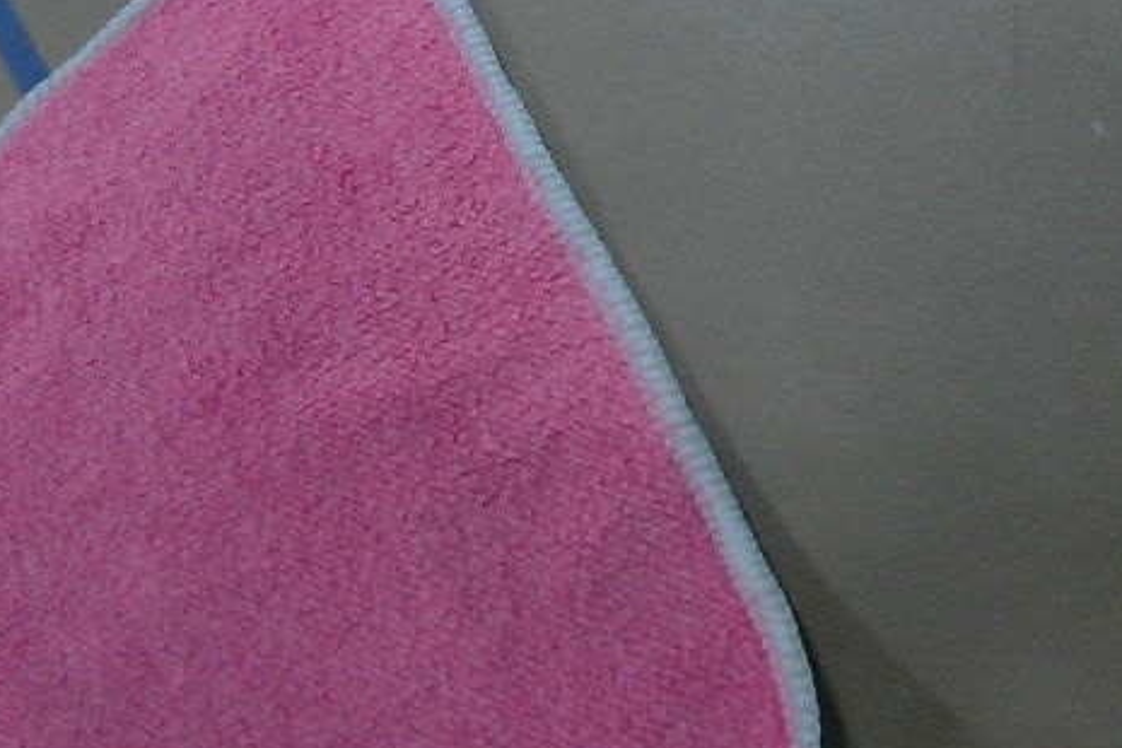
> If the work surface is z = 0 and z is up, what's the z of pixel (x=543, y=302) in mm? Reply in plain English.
Relative to the work surface, the height of pixel (x=543, y=302) is 0 mm.
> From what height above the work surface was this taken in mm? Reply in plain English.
The camera is 178 mm above the work surface.
